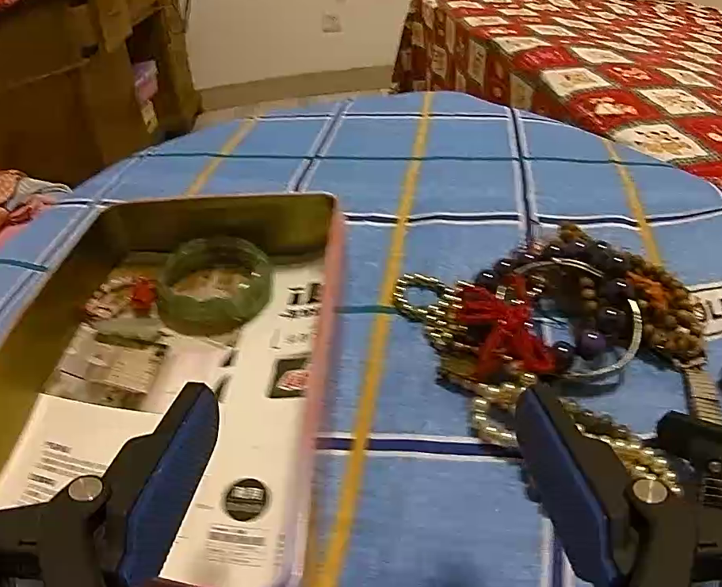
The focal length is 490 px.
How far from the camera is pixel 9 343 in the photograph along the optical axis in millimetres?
181

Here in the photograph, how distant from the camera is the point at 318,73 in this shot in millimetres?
2103

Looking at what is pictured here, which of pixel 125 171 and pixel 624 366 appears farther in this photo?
pixel 125 171

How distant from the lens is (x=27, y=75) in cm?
86.9

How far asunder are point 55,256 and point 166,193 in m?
0.10

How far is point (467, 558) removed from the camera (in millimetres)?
150

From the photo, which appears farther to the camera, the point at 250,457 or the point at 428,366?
the point at 428,366

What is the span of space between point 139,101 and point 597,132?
126.5cm

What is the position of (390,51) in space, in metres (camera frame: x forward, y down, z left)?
(2.076, -1.124, -0.136)

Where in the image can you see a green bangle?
(218, 282)

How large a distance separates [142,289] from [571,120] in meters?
0.50

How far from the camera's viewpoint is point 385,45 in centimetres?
205.7

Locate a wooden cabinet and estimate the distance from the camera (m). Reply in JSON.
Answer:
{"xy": [43, 88], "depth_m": 0.900}

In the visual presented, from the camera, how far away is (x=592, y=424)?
0.18 m

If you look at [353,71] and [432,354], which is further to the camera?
[353,71]

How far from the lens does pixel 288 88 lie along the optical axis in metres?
2.12

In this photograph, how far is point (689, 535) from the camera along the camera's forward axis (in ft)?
0.19

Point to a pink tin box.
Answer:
[313, 350]

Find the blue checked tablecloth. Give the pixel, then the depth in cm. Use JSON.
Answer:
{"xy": [440, 508], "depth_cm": 16.6}

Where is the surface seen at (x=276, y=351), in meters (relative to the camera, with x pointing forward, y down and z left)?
(0.228, 0.028, 0.040)

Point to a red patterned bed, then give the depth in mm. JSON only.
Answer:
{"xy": [678, 88], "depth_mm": 490}

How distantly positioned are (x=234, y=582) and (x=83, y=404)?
4.58 inches
